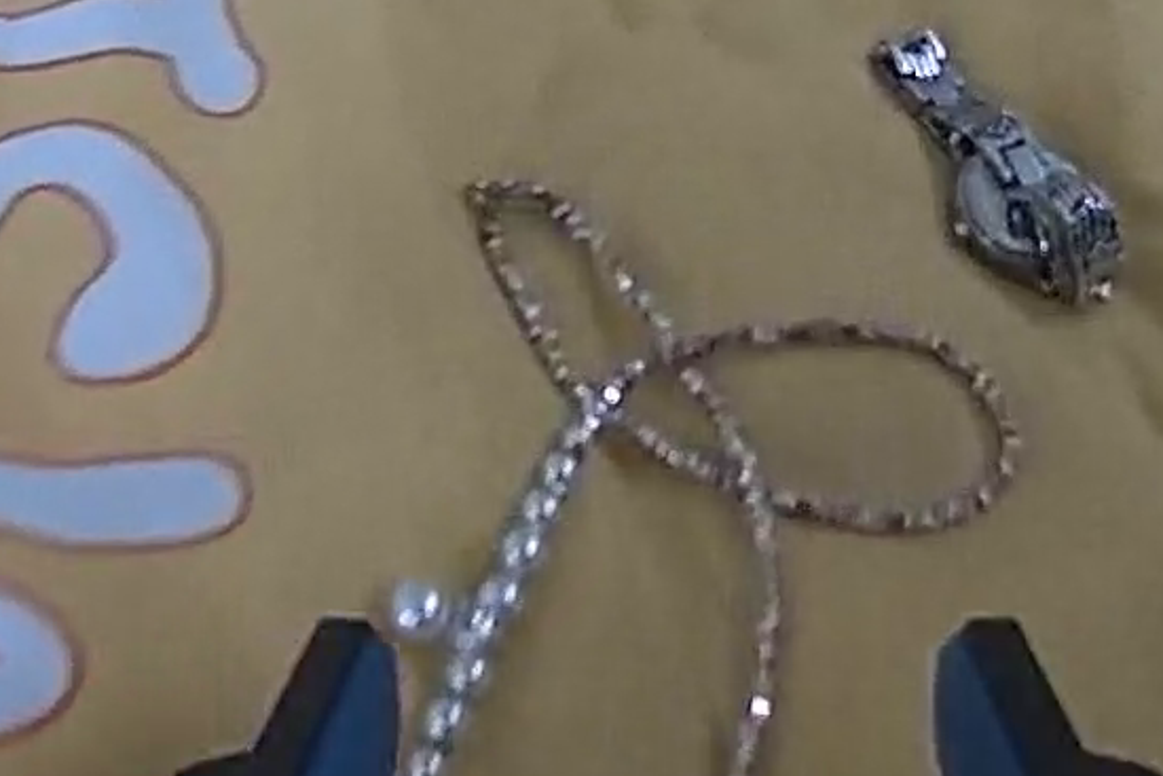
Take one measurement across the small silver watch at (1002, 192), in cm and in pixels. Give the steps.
True size ≈ 5.2 cm
Edge pixels: (874, 71), (1109, 293)
Size in the image = √((1109 − 874)² + (293 − 71)²) = 323 px
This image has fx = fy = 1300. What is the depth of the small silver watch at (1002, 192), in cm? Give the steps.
Distance from the camera = focal length × true size / size in the image = 1300 × 5.2 / 323 = 20.9 cm
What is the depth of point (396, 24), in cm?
19.9
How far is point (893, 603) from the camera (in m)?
0.160
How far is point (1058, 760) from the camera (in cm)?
9.3
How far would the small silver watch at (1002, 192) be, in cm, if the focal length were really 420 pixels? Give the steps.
Distance from the camera = focal length × true size / size in the image = 420 × 5.2 / 323 = 6.8 cm
